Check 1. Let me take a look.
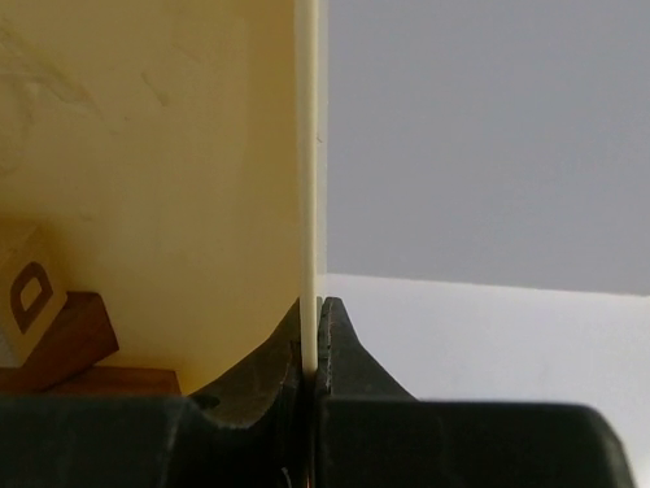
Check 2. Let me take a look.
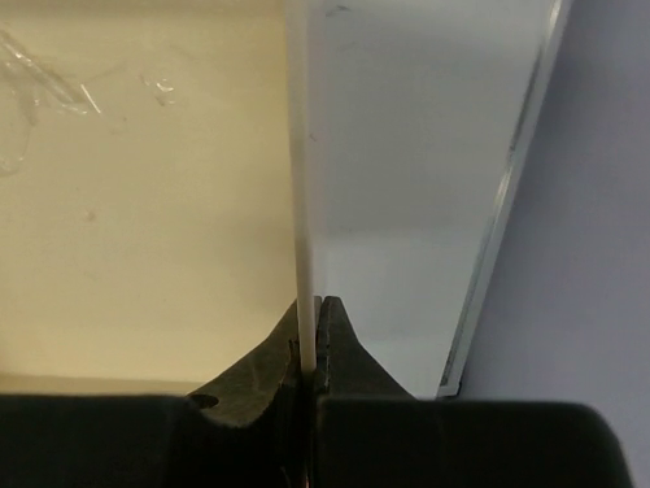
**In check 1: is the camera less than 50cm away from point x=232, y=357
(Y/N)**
Y.

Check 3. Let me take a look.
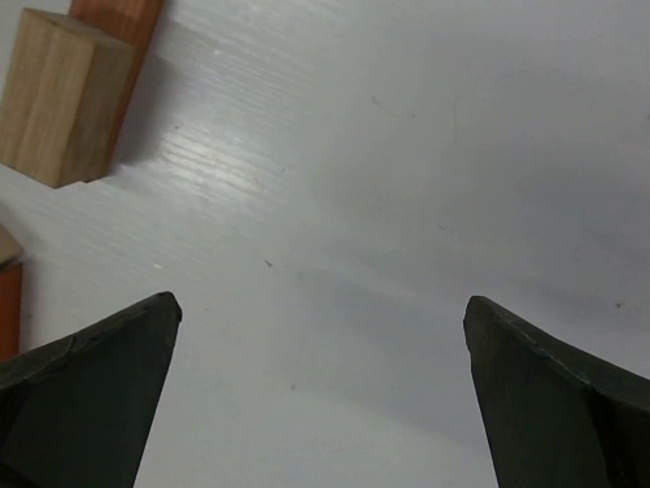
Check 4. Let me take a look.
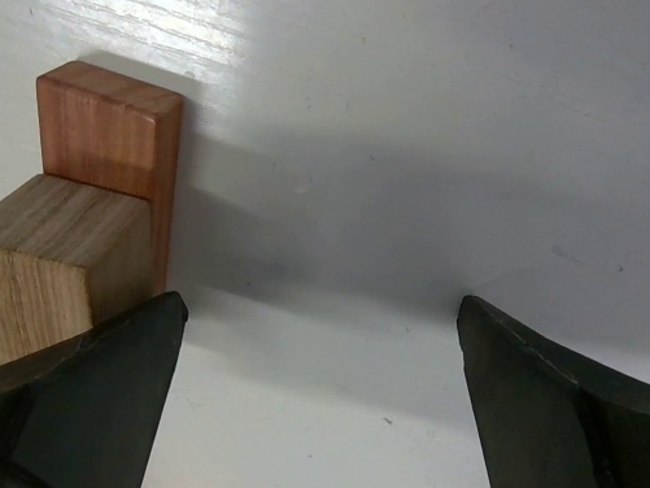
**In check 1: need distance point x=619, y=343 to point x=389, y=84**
51.5cm.

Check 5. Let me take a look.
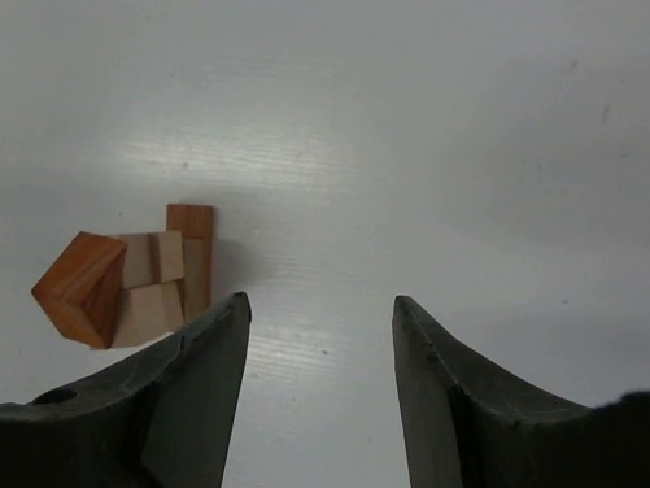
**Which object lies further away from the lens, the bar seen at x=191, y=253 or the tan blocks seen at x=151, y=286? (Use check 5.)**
The bar.

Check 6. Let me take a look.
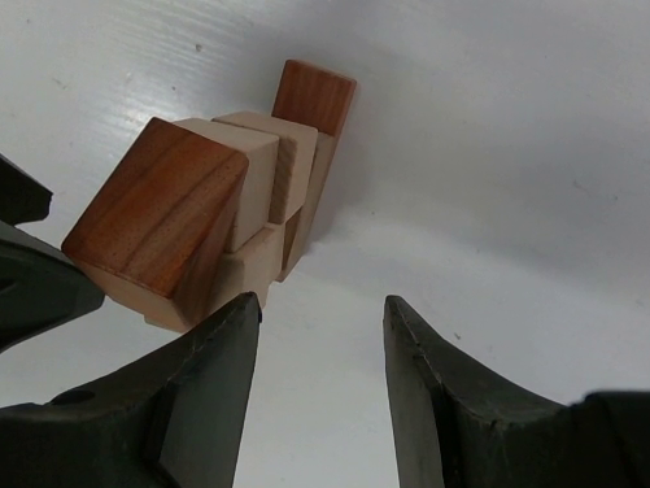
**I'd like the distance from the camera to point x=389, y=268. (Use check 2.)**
30.4cm.

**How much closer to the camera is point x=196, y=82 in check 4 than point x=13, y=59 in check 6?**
13.3cm.

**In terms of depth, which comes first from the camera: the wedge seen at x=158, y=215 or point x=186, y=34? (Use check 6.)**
The wedge seen at x=158, y=215.

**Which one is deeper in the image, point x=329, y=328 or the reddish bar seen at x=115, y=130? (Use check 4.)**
Point x=329, y=328.

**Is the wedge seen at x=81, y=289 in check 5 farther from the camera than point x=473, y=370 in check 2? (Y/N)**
N.

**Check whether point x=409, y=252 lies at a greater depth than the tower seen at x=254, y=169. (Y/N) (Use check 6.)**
Y.

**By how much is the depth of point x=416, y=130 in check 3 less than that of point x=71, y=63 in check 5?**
17.2cm.

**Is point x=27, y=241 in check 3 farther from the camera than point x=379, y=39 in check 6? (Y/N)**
Y.

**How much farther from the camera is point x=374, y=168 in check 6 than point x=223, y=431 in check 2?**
19.0cm.

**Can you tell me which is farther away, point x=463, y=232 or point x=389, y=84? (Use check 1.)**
Point x=463, y=232.

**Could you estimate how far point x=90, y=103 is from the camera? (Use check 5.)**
38.8cm.

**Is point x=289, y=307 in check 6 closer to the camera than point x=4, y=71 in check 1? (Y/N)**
N.

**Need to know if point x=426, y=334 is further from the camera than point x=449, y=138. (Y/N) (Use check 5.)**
N.

